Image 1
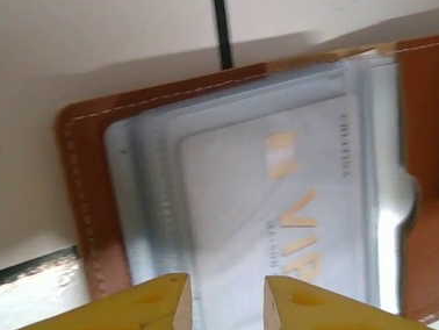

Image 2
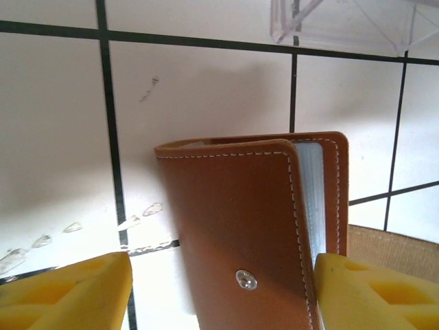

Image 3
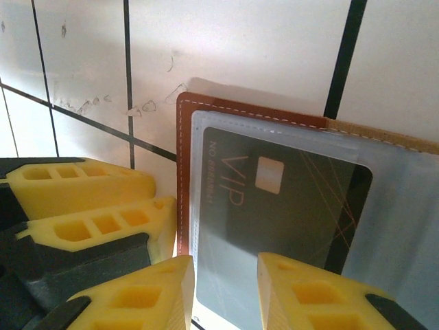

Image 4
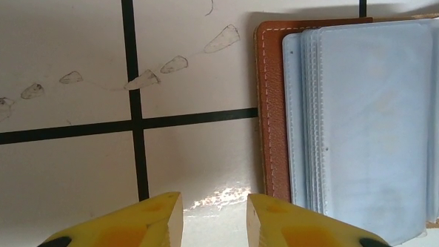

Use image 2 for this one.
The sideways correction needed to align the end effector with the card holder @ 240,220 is 6 millimeters to the right.
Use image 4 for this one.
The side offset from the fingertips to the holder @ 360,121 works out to 58 millimeters to the right.
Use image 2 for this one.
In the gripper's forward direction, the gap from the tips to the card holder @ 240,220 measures 9 millimeters.
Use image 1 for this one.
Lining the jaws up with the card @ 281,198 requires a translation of 14 millimeters to the right and 3 millimeters up.
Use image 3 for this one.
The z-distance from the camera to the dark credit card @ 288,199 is 84 millimeters.
